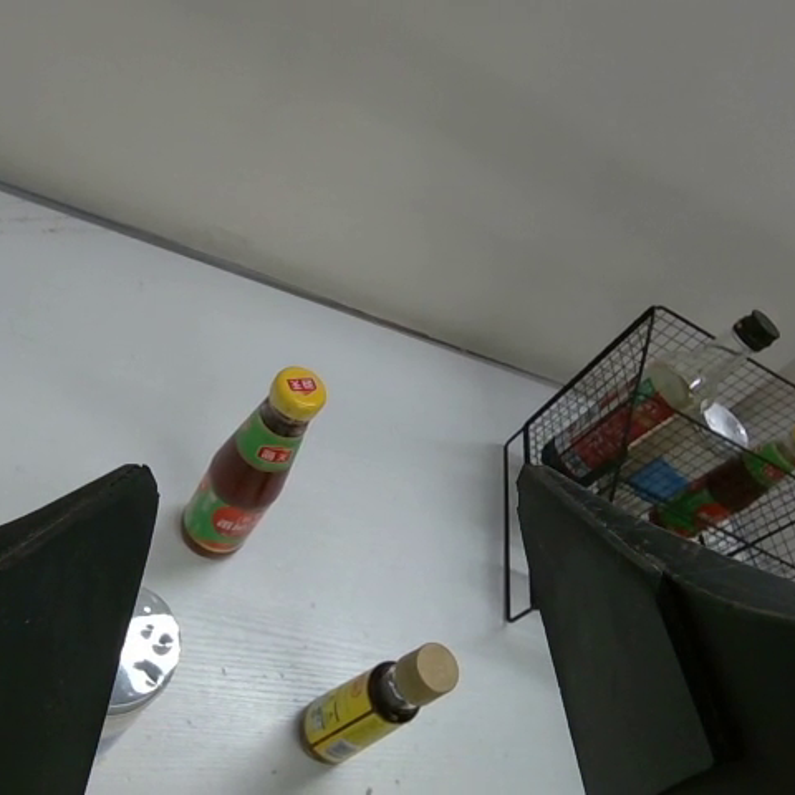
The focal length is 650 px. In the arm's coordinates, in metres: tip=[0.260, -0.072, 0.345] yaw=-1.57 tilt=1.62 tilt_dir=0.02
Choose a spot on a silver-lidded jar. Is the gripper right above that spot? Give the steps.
Silver-lidded jar: at (148, 663)
Going straight down, the gripper lands at: (97, 782)
Gap right in the picture: about -0.006 m, after correcting for the viewing angle (in raw pixels, the point is right of the landing spot)
Gap up in the picture: about 0.019 m
Picture right, in the arm's axes = (cos(yaw), sin(yaw)) = (cos(-1.57), sin(-1.57)) = (0.001, -1.000)
Picture up, in the arm's axes = (-sin(yaw), cos(yaw)) = (1.000, 0.001)
Move = gap right * picture right + gap up * picture up = -0.006 * (0.001, -1.000) + 0.019 * (1.000, 0.001) = (0.019, 0.006) m
Goal = tip + move = (0.260, -0.072) + (0.019, 0.006) = (0.279, -0.066) m
Length of the move = sqrt(0.019^2 + 0.006^2) = 0.01992 m
Lined up (within 0.02 m)? 0.01992 < 0.02, so yes
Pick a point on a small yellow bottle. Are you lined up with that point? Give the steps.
Small yellow bottle: at (373, 704)
Going straight down, the gripper lands at: (97, 782)
Gap right in the picture: about 0.131 m
Gap up in the picture: about 0.034 m
Picture right, in the arm's axes = (cos(yaw), sin(yaw)) = (cos(-1.57), sin(-1.57)) = (0.001, -1.000)
Picture up, in the arm's axes = (-sin(yaw), cos(yaw)) = (1.000, 0.001)
Move = gap right * picture right + gap up * picture up = 0.131 * (0.001, -1.000) + 0.034 * (1.000, 0.001) = (0.034, -0.131) m
Goal = tip + move = (0.260, -0.072) + (0.034, -0.131) = (0.294, -0.203) m
Length of the move = sqrt(0.034^2 + (-0.131)^2) = 0.135 m
Lined up (within 0.02 m)? 0.135 >= 0.02, so no
